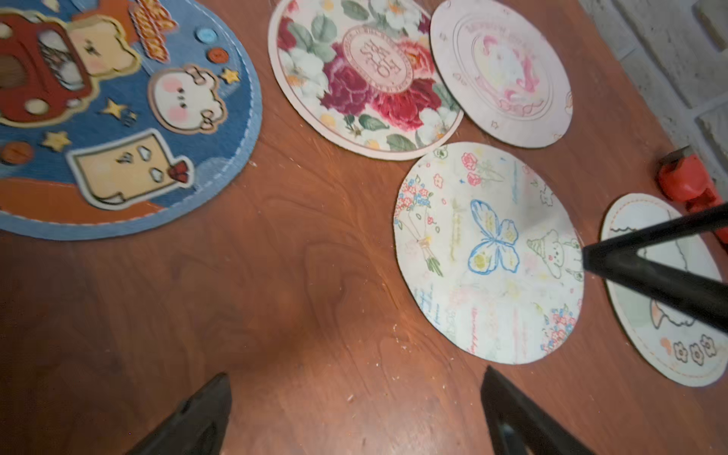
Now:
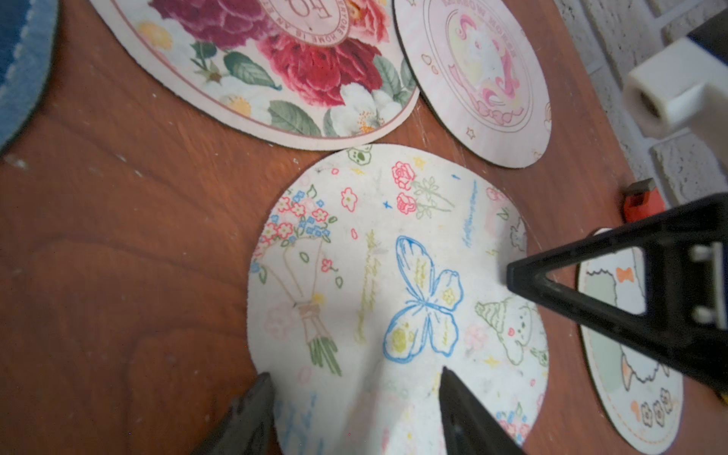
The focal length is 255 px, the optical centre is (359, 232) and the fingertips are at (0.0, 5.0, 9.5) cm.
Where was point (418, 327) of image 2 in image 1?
[491, 254]
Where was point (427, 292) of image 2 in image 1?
[495, 233]
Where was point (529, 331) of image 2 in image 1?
[562, 257]
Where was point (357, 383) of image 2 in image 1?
[453, 281]
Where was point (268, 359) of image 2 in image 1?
[408, 266]
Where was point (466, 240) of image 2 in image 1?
[515, 200]
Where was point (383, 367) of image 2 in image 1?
[469, 275]
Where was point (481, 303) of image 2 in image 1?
[530, 240]
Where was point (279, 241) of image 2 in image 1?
[405, 208]
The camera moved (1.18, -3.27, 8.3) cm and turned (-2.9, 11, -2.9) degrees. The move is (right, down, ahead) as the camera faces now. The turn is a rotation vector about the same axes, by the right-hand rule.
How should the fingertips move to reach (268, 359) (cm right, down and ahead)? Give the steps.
In image 1: (408, 266)
Lens distortion: small
Without the rotation = (408, 266) rotated by (2.9, -11, 2.9) degrees = (357, 254)
Disparity in y = 254 - 359 = -105 px
Pixels from centre = 254 - 232 = 22 px
Depth = (focal length * move down - pixels from centre * move ahead) / disparity = (255 * (-3.27) - 22 * 8.3) / (-105) = (-833.85 - 182.6) / (-105) = -1016.45 / (-105) = 9.7 cm
Right of the camera ~ -3.4 cm
Down from the camera ~ 4.5 cm
From the fingertips = (right, down, depth) - fingertips = (-3.4, 4.5, 9.7) - (0.0, 5.0, 9.5) = (-3.4, -0.5, 0.2) cm
Between the fingers? maybe
